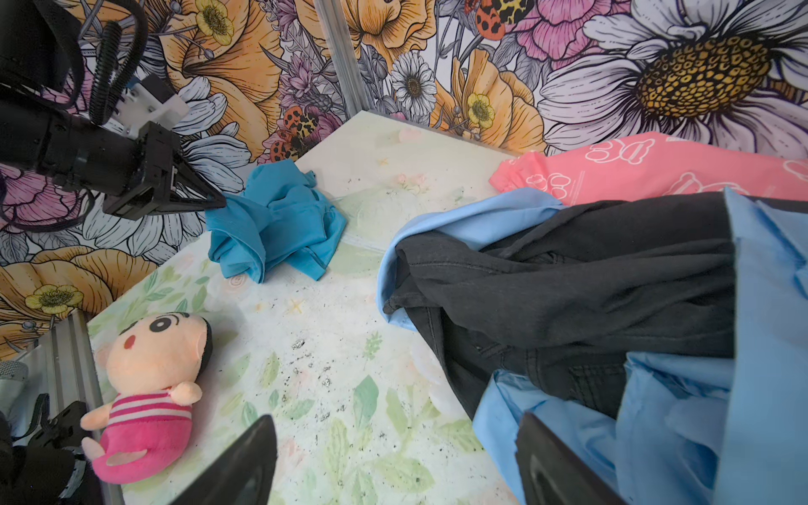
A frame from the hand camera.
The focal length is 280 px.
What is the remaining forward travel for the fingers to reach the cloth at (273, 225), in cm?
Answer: 38.7 centimetres
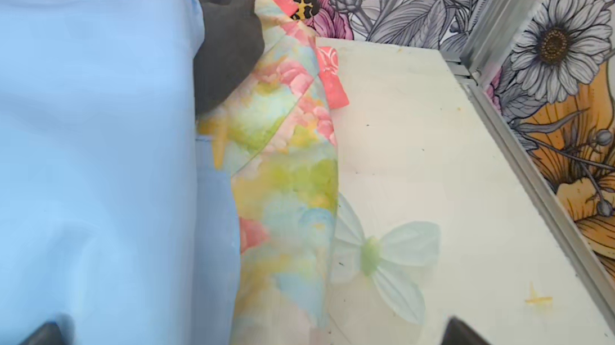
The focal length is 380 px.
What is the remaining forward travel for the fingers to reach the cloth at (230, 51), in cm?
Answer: 15.1 centimetres
